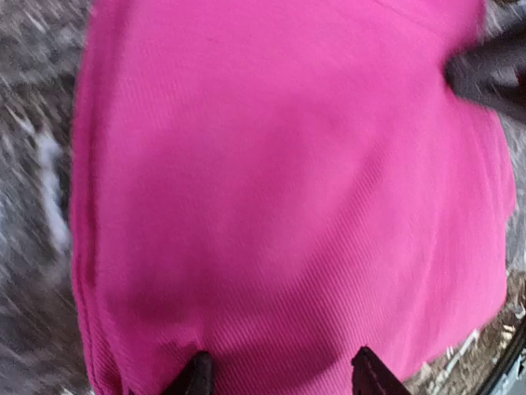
Input: In the wrist camera, up or down from the end effector centerline, how far is the pink cloth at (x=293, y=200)?
Output: It's 3.9 cm up.
Input: I want to know how far the pink cloth is from the camera.
Output: Estimated at 11.4 cm.
